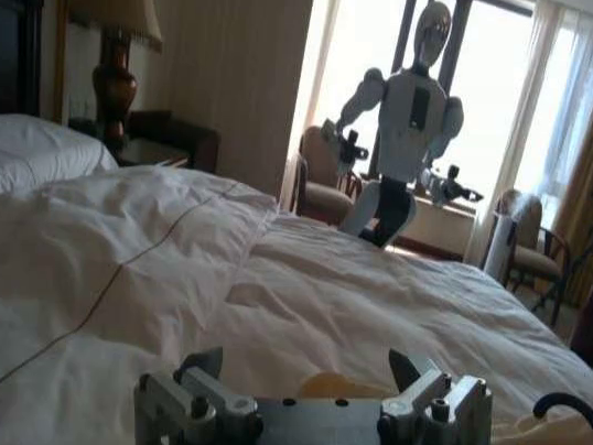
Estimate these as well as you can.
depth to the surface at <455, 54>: 4.4 metres
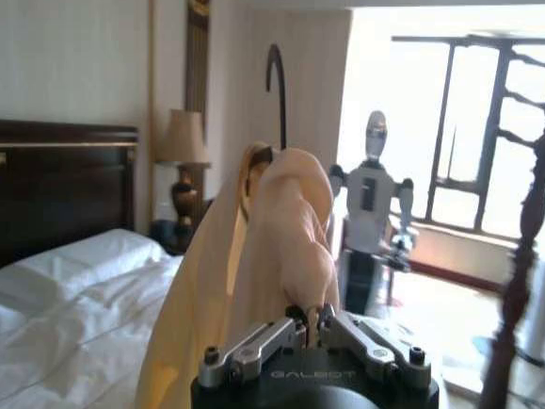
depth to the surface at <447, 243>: 3.9 metres
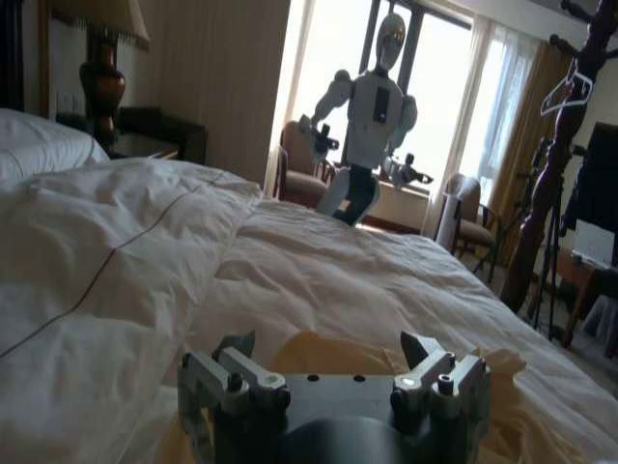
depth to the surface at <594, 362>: 2.8 metres
